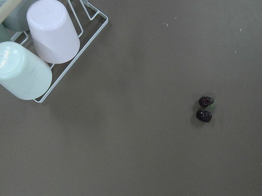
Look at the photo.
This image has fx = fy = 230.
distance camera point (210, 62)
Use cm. 49.3cm
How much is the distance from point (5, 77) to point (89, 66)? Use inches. 7.6in
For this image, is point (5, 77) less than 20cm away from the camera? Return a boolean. false
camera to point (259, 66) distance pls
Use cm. 49.8cm
